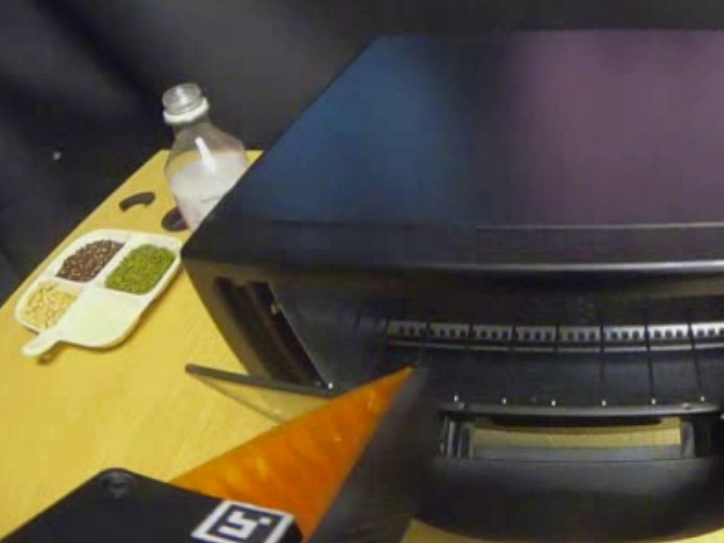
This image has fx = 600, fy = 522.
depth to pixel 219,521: 9.0 centimeters
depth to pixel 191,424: 38.2 centimeters
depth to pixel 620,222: 16.1 centimeters
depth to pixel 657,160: 17.8 centimeters
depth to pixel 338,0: 63.7 centimeters
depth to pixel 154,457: 36.9 centimeters
